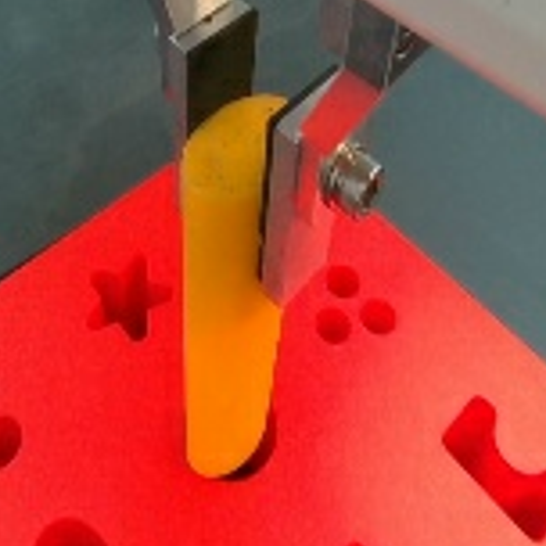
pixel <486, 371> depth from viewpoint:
9.2in
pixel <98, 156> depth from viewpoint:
13.1in
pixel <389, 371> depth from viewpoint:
9.0in
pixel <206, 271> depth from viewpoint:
5.6in
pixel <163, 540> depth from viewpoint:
7.3in
